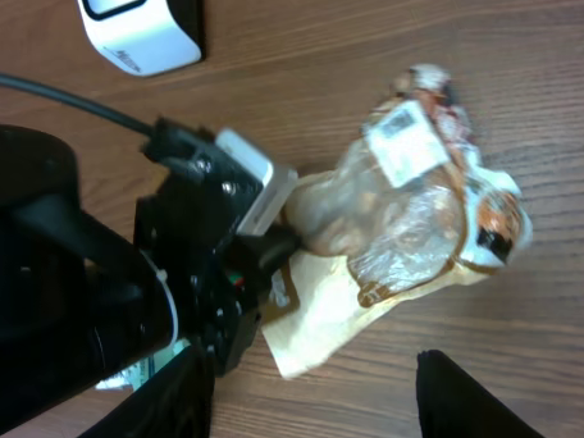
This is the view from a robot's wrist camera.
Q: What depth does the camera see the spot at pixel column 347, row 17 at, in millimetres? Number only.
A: 339
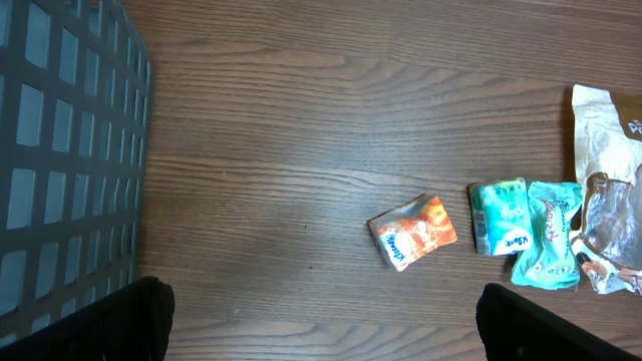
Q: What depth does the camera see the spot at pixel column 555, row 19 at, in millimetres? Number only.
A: 378
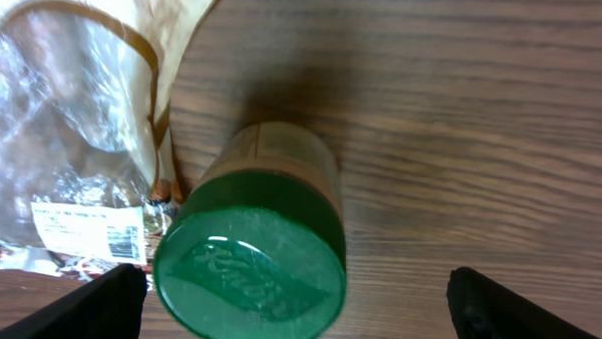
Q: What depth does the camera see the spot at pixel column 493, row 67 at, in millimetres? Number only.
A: 154
